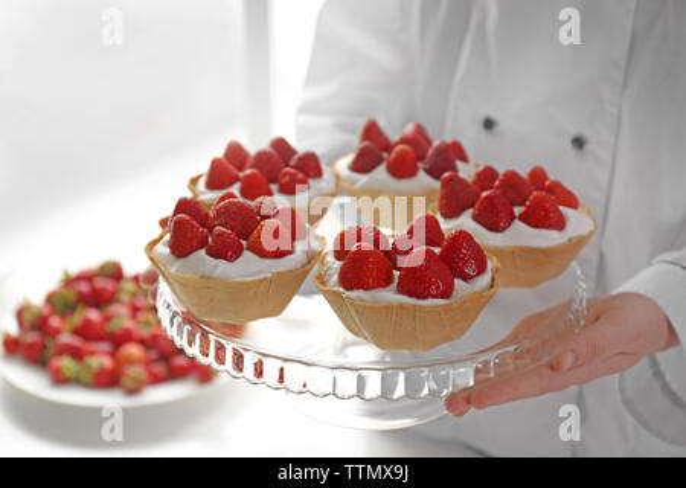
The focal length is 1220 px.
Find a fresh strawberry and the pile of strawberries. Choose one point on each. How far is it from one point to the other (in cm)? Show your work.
Fresh strawberry: pixel (426, 276), depth ≈ 71.7 cm
Pile of strawberries: pixel (409, 258), depth ≈ 72.6 cm
Offset across the image ≈ 1.4 cm
Depth offset = 72.6 - 71.7 = 0.9 cm
Straight-line distance = √(offset across the image² + depth offset²) = √(1.4² + 0.9²) = 1.7 cm
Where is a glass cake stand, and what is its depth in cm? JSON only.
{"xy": [371, 369], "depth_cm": 69.5}
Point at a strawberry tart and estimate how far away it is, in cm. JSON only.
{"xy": [407, 284], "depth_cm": 72.0}
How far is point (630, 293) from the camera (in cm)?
77.8
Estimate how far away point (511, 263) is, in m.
0.801
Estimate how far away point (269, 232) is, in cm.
75.5
